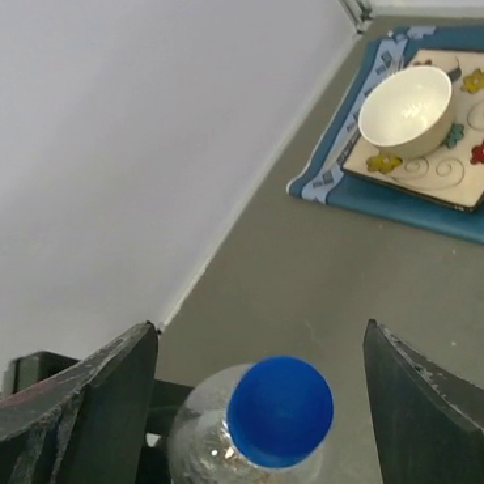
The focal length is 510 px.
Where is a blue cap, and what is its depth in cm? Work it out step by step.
Location: (280, 408)
Edges: (240, 450), (318, 372)
Span in pixels = sqrt((318 - 240)^2 + (450 - 372)^2) = 110 px
Actual span ≈ 3.0 cm
Depth = focal length * actual span / span in pixels = 510 * 3.0 / 110 = 13.9 cm
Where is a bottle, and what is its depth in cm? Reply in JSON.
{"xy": [251, 428], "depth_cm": 13.8}
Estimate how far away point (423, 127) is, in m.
0.627
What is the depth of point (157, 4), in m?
0.688
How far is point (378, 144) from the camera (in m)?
0.608
